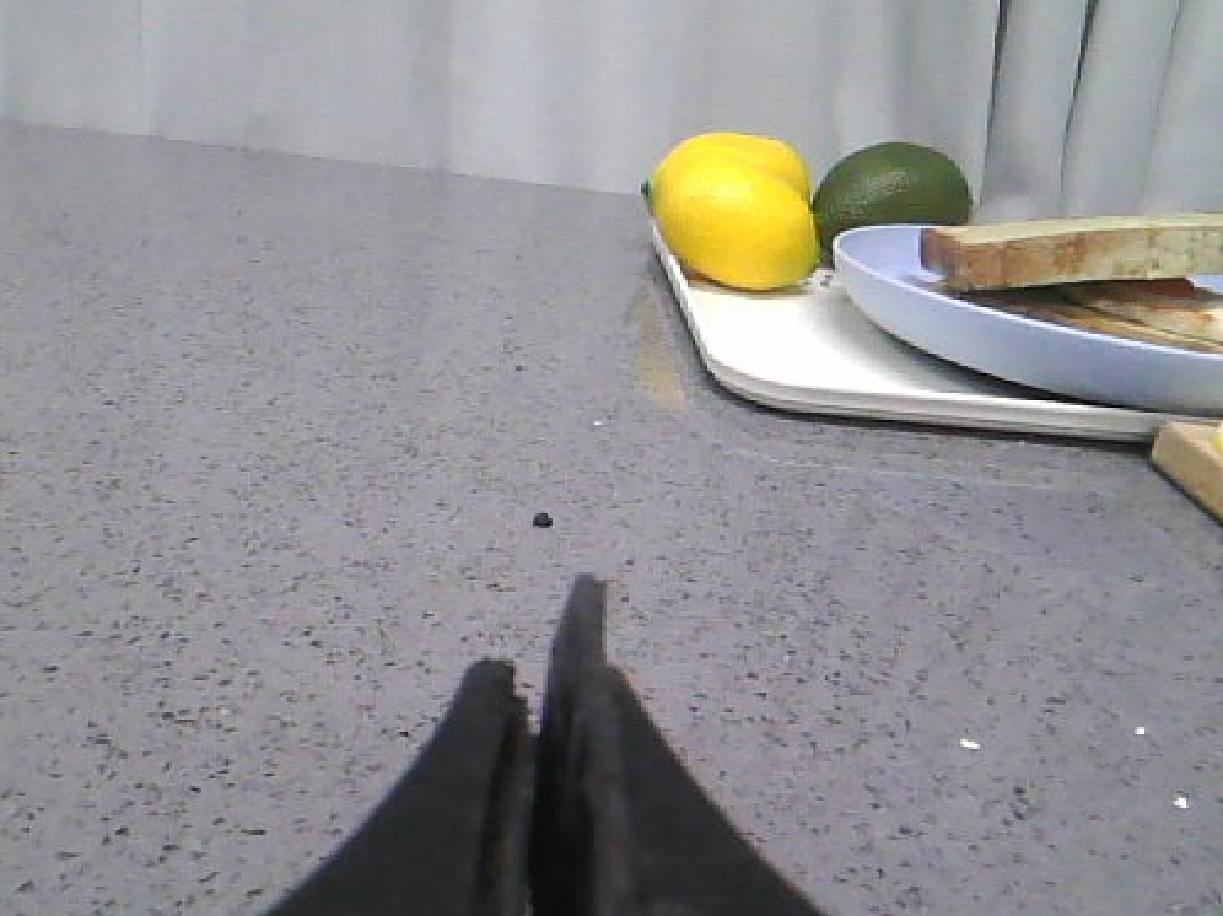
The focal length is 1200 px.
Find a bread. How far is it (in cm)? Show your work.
Pixel: (1197, 241)
Endpoints: (1117, 217), (1121, 278)
Apparent span = √((1121 - 1117)² + (278 - 217)²) = 61 px
Actual span ≈ 2.4 cm
Distance = focal length × actual span / apparent span = 1200 × 2.4 / 61 = 47.2 cm
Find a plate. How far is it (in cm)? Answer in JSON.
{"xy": [1049, 357], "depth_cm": 43.3}
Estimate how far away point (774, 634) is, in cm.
29.7
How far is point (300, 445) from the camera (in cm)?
36.6
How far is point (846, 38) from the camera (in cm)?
75.2
